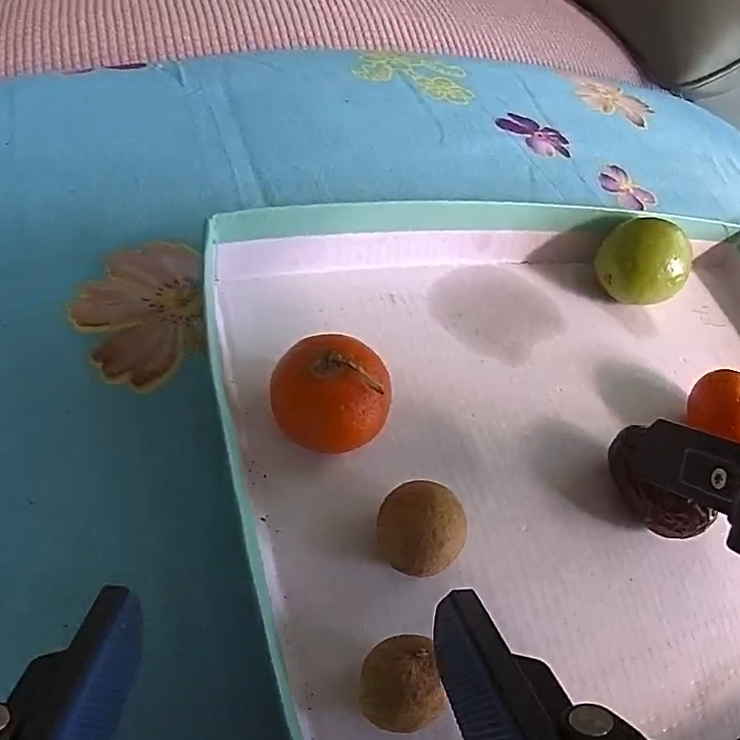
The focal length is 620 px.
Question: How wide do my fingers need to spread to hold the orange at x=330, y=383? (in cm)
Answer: 3.5 centimeters

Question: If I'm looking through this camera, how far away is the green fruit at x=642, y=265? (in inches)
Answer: 8.6 inches

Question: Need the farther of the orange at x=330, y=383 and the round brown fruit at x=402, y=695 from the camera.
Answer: the orange

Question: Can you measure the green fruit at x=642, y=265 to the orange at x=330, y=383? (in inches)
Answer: 6.2 inches

